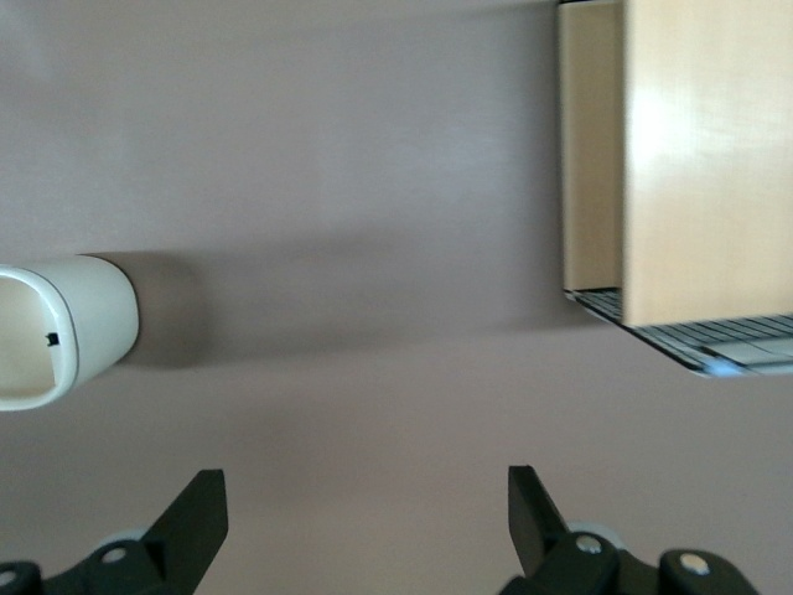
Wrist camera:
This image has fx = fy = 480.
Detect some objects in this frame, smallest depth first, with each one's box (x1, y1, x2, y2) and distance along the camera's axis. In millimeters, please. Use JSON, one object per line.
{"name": "light wooden box", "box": [559, 0, 793, 328], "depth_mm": 352}
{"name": "white cylindrical container", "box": [0, 255, 139, 410], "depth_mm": 411}

